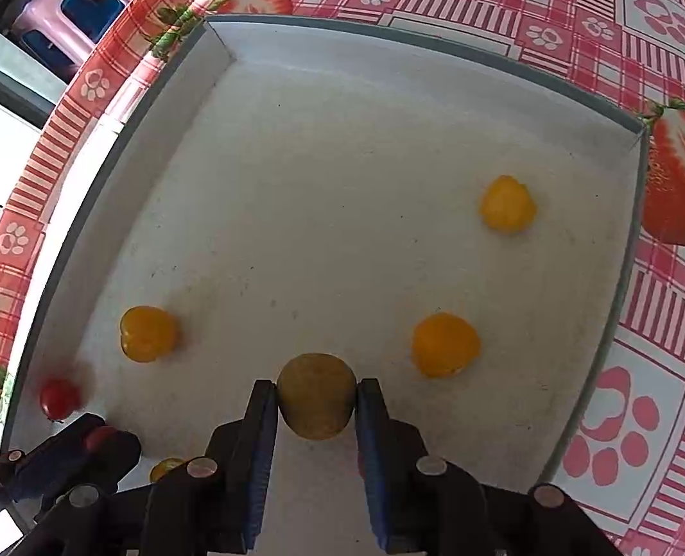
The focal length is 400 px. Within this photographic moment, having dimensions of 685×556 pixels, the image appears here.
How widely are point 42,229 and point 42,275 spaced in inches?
1.01

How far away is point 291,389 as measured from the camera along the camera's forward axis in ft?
0.38

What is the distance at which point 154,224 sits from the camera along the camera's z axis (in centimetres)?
17.6

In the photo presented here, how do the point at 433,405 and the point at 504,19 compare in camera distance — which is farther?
the point at 504,19

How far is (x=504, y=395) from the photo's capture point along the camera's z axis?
12.6cm

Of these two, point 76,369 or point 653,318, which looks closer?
point 653,318

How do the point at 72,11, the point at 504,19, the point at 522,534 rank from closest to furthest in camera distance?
the point at 522,534 < the point at 504,19 < the point at 72,11

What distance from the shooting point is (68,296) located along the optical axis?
158 millimetres

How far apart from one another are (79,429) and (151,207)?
4.46 inches

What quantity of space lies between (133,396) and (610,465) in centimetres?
20.3

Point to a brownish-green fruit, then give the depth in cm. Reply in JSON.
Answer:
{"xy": [316, 398], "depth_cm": 11.3}

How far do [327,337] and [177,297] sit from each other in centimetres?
7.0

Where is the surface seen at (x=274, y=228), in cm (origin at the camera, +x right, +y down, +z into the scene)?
(-2.8, -2.0, 16.0)

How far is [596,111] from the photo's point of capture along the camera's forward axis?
4.42 inches

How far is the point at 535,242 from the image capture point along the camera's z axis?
0.445ft

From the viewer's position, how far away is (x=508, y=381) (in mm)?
127

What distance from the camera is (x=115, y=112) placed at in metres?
0.18

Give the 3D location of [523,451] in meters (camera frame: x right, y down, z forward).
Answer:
(0.065, 0.060, 0.119)
